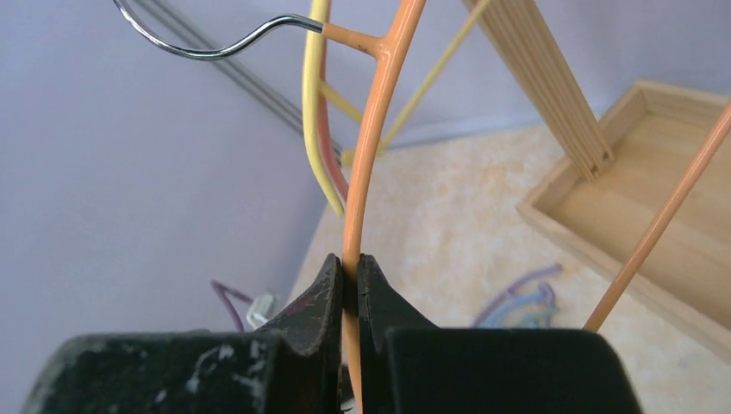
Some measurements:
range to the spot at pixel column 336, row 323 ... 81 mm
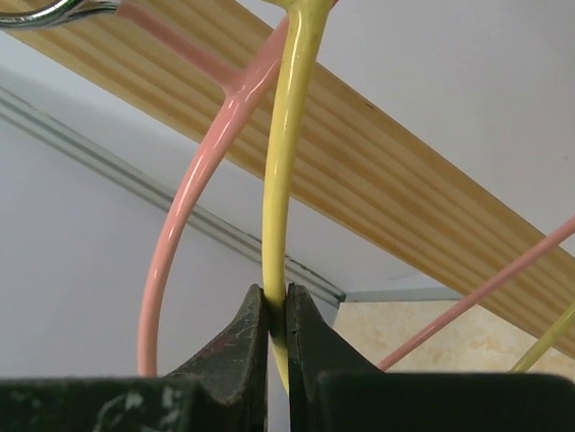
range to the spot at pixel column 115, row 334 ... 692 mm
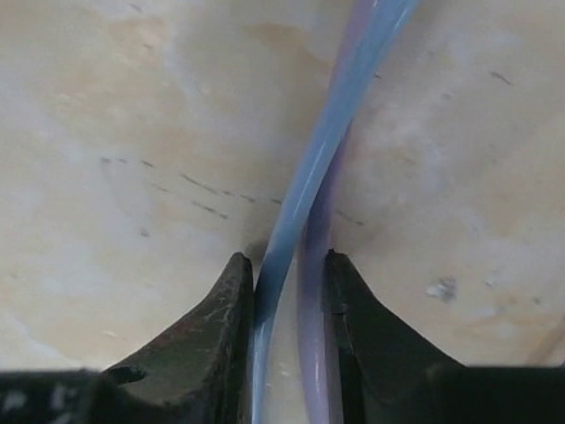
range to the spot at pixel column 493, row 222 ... 151 mm
